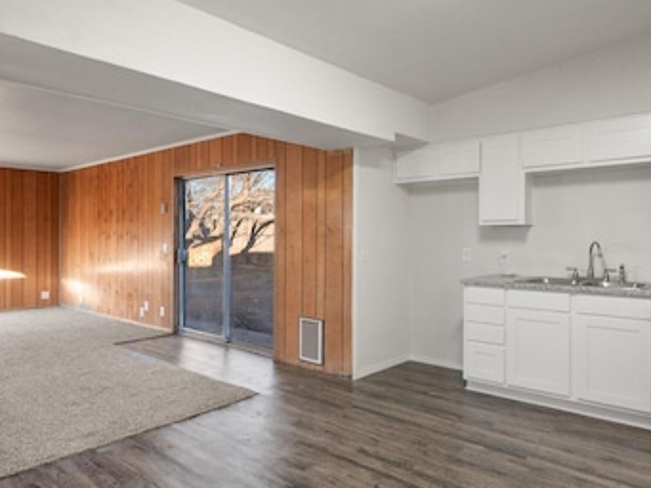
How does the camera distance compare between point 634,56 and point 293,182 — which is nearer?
point 634,56

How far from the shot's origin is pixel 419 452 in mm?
3134

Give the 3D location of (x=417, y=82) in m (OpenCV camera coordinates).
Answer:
(0.75, -1.39, 4.41)

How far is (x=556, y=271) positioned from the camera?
4.58m

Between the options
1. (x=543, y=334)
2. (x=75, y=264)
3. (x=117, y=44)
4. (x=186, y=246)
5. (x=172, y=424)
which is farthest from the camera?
(x=75, y=264)

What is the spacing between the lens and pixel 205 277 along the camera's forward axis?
21.2 ft

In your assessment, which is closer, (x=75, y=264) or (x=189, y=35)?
(x=189, y=35)

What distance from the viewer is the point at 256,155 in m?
5.45

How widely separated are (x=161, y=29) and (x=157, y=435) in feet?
8.27

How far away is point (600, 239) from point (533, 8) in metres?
2.00

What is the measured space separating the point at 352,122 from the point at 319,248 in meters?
1.42

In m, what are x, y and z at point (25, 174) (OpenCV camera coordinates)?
(-5.38, -1.25, 8.23)

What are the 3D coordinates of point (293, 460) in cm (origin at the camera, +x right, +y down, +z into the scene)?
(-21, 128, 293)

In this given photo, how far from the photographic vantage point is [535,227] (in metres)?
4.68

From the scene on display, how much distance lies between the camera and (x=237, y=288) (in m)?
6.08

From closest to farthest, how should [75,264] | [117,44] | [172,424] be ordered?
1. [117,44]
2. [172,424]
3. [75,264]

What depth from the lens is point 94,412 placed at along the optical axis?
11.5 feet

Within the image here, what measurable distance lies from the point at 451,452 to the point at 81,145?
19.3 ft

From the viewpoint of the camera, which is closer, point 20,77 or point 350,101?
point 20,77

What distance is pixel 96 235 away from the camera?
25.9 feet

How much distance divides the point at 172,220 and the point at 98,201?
2.20m

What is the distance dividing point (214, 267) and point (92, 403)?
111 inches

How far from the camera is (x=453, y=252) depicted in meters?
5.15
